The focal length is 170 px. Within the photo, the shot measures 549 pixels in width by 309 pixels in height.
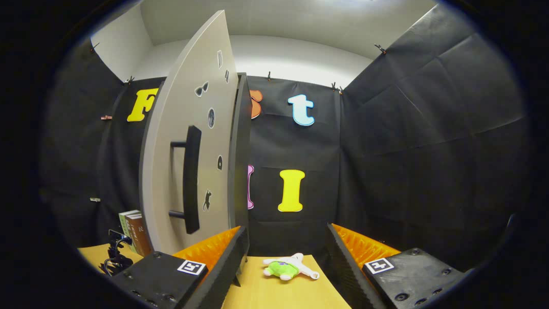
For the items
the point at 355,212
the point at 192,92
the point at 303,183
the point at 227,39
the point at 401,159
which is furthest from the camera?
the point at 303,183

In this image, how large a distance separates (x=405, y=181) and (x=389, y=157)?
0.527 ft

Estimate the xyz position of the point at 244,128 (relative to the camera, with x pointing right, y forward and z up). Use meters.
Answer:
(-0.119, 0.641, 0.116)

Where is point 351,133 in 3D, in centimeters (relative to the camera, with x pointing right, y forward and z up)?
(48.4, 94.5, 14.8)

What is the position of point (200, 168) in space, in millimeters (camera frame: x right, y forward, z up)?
(-130, 269, -27)

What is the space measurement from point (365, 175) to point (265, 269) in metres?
0.750

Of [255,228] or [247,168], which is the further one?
[255,228]

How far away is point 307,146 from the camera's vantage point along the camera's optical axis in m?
1.038

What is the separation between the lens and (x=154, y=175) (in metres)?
0.140

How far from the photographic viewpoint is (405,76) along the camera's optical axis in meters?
0.500

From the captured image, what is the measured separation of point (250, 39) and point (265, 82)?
99.4 cm

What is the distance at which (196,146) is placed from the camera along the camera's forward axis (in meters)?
0.186

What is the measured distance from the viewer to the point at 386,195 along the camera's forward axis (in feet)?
2.077

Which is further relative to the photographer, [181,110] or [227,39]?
[227,39]

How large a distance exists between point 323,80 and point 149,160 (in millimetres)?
1381

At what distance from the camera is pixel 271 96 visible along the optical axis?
41.18 inches

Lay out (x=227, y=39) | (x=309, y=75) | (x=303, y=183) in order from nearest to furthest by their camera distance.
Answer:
(x=227, y=39) → (x=303, y=183) → (x=309, y=75)

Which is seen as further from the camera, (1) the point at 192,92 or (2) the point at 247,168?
(2) the point at 247,168

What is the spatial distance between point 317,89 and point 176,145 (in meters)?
1.187

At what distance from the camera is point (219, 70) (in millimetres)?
324

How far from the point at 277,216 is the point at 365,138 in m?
0.743

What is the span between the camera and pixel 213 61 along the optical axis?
0.272 meters

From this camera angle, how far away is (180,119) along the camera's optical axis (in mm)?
195
